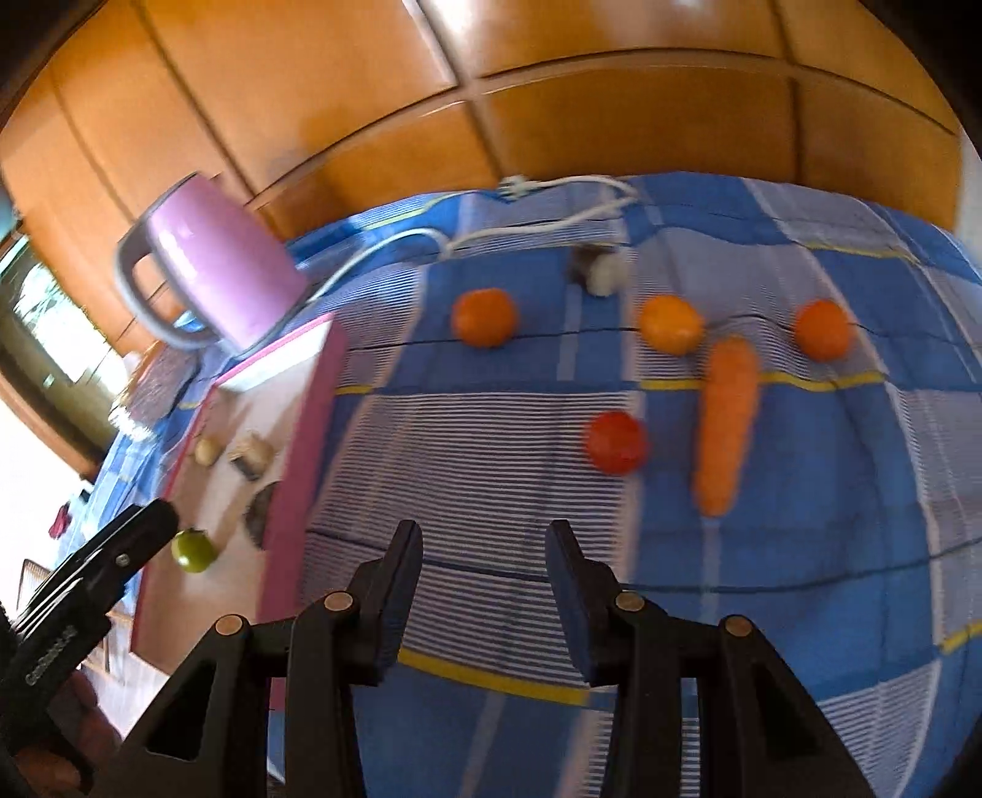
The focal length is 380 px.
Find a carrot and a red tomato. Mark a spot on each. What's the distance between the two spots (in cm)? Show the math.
Carrot: at (726, 424), depth ≈ 14.1 cm
Red tomato: at (615, 442), depth ≈ 15.6 cm
Difference across the image ≈ 5.0 cm
Depth difference = 15.6 - 14.1 = 1.5 cm
Distance = √(difference across the image² + depth difference²) = √(5.0² + 1.5²) = 5.2 cm
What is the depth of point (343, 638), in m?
0.07
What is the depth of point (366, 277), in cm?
35.2
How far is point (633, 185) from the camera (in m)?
0.32
